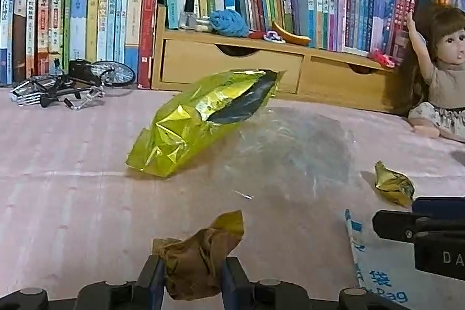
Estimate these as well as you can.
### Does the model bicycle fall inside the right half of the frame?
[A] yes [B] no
B

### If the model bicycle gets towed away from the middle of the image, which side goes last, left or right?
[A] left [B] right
B

